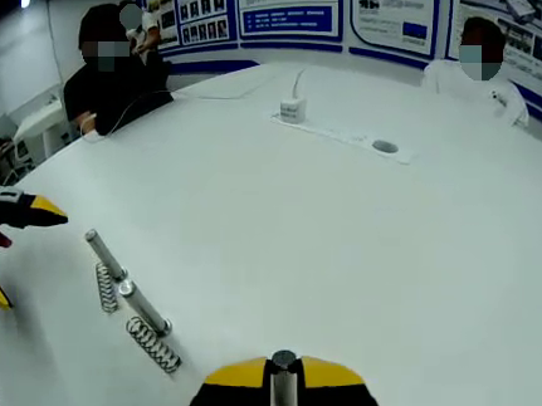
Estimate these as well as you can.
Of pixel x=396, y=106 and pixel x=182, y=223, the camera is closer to pixel x=182, y=223.
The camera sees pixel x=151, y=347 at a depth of 15.8 centimetres.
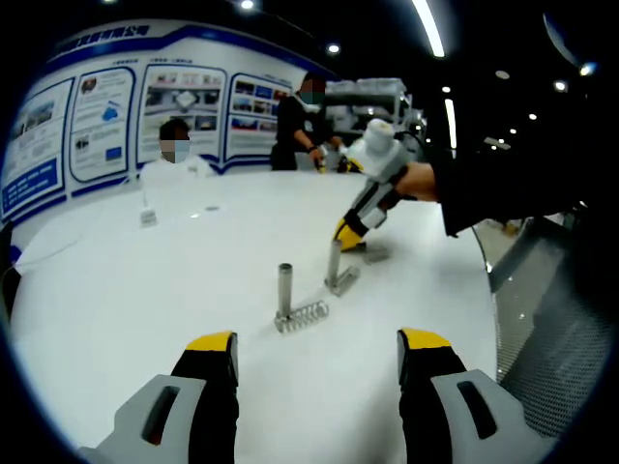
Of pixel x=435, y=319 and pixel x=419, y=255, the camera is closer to pixel x=435, y=319.
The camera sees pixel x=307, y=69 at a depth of 226.2 centimetres.
